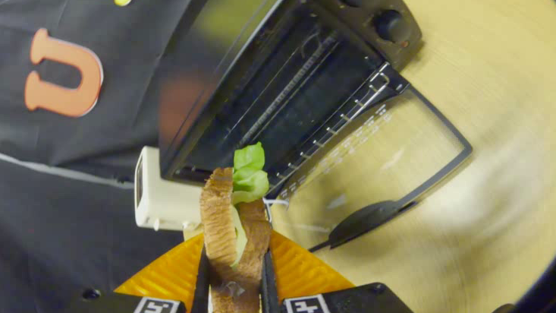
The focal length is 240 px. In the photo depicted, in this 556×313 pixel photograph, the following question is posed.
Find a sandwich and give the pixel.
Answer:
(232, 235)

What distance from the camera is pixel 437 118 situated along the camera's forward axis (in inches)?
9.27

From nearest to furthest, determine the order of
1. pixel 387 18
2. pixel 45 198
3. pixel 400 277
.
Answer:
pixel 387 18 < pixel 400 277 < pixel 45 198

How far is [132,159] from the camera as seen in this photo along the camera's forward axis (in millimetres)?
775

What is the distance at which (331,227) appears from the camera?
315 mm

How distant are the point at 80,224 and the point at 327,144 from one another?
0.93 meters

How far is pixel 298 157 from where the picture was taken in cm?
31.6

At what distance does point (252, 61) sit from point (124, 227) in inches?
36.92

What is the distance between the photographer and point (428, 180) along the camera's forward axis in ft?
0.76

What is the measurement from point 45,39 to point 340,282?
86.6cm

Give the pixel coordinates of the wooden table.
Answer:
(501, 86)

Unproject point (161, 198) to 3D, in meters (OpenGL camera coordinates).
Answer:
(-0.239, -0.106, -0.463)

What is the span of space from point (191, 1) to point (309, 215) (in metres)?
0.64

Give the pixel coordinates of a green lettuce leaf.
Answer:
(248, 172)

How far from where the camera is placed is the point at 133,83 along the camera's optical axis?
59.5 centimetres

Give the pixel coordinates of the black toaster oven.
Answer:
(274,56)

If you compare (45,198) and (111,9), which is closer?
(111,9)

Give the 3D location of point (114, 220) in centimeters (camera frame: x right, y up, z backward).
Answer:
(-62.7, -31.3, -77.5)

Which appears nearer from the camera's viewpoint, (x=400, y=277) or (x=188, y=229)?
(x=400, y=277)

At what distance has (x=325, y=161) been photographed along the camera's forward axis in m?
0.35

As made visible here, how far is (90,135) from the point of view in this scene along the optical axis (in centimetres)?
64.6

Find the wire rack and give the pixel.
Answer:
[341, 109]

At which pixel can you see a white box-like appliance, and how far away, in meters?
(160, 200), 0.459 meters
